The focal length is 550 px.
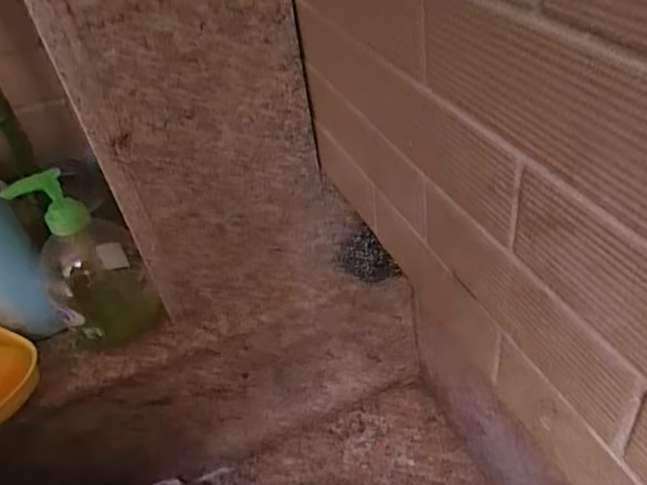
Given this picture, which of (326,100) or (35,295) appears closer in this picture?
(326,100)

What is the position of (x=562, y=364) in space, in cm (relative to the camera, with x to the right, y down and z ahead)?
(10.2, 5.2, 22.7)

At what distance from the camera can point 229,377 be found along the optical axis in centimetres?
56.1

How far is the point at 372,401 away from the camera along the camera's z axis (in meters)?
0.681

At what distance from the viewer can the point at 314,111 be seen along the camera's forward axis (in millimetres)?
459

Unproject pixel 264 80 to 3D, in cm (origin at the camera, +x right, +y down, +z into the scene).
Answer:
(-4.5, -12.6, 43.1)

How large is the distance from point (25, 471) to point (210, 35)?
1.484 feet

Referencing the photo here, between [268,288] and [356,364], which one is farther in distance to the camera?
[356,364]

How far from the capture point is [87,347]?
1.670ft

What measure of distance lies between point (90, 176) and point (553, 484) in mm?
516

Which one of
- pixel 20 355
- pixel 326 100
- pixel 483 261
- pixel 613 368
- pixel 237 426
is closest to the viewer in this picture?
pixel 613 368

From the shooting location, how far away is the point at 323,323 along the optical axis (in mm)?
573

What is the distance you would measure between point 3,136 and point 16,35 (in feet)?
0.347

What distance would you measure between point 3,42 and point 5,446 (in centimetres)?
37.9

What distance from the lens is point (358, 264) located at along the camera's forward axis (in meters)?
0.523

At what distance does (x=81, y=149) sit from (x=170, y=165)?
22.1 centimetres

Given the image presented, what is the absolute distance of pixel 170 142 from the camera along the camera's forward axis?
422 millimetres

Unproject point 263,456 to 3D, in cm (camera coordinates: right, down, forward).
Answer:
(-6.9, 24.8, 64.1)

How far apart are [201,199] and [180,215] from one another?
22 millimetres

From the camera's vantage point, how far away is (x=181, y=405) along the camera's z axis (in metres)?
0.559

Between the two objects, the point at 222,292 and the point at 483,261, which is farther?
the point at 222,292

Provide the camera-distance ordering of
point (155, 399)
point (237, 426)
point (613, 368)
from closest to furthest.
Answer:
point (613, 368), point (155, 399), point (237, 426)

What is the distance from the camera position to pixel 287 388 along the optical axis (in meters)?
0.611
